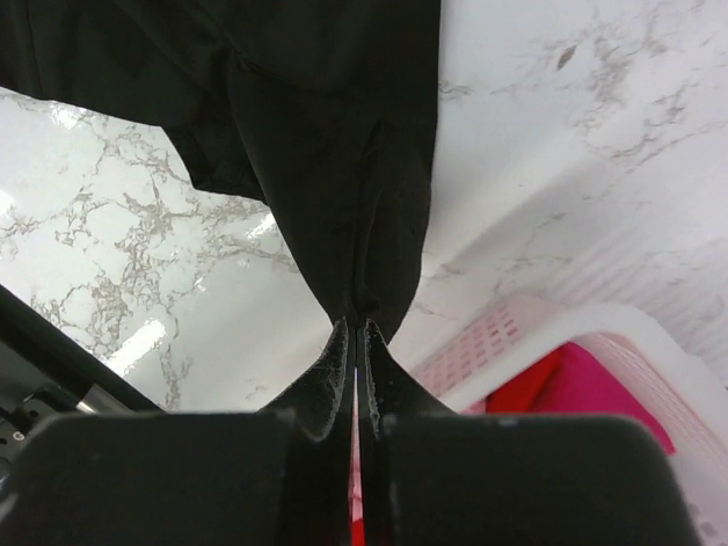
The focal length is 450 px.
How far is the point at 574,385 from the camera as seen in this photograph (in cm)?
25.8

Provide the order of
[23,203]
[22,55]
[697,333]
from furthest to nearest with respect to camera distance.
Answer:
[697,333] → [23,203] → [22,55]

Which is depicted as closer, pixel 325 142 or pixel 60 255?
pixel 325 142

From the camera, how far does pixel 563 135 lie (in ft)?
0.863

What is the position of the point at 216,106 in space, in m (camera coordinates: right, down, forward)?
(-0.081, -0.091, 0.246)

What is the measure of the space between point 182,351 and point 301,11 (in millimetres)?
231

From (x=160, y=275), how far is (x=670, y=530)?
30.8 cm

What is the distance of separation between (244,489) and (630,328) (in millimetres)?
206

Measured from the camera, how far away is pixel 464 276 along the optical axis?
299 mm

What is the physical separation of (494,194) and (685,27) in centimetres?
13.0

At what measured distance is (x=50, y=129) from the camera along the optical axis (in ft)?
0.849

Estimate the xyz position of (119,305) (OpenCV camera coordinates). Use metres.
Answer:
(-0.165, 0.022, 0.304)

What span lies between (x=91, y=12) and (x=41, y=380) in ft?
0.837

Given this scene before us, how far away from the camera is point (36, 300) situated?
303 millimetres

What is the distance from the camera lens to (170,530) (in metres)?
0.029

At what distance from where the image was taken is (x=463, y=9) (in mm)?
237

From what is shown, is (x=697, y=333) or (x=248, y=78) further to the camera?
(x=697, y=333)

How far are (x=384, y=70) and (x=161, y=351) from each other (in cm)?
23.9

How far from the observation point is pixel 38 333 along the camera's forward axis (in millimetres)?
314

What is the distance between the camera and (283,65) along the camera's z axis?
0.241 m

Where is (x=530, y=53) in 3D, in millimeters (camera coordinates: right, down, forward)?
(91, -120, 246)

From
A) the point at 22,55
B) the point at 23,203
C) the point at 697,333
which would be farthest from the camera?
the point at 697,333

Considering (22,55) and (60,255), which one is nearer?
(22,55)
